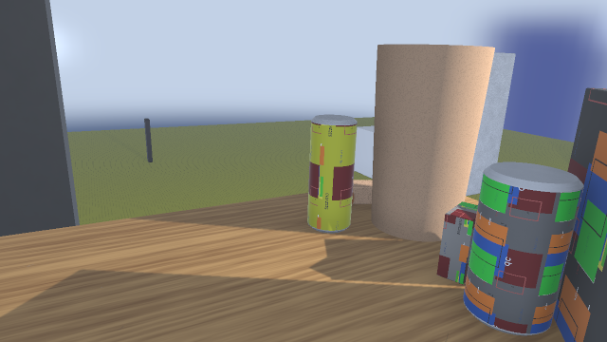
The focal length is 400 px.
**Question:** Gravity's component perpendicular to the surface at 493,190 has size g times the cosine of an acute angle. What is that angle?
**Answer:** Roughly 90°.

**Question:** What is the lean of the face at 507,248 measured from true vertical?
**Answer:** Roughly 0°.

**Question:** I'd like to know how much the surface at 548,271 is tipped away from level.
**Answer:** Roughly 90°.

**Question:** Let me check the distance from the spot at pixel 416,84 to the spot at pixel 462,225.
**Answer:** Roughly 0.149 m.

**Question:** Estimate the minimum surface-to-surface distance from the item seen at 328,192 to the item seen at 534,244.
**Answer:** Roughly 0.158 m.

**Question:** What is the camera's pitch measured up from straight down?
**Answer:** Roughly 74°.

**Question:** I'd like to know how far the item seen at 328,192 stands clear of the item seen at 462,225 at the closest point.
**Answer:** Roughly 0.121 m.

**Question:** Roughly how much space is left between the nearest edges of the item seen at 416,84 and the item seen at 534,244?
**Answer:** Roughly 0.094 m.

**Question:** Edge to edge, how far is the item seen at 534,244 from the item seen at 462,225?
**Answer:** Roughly 0.011 m.

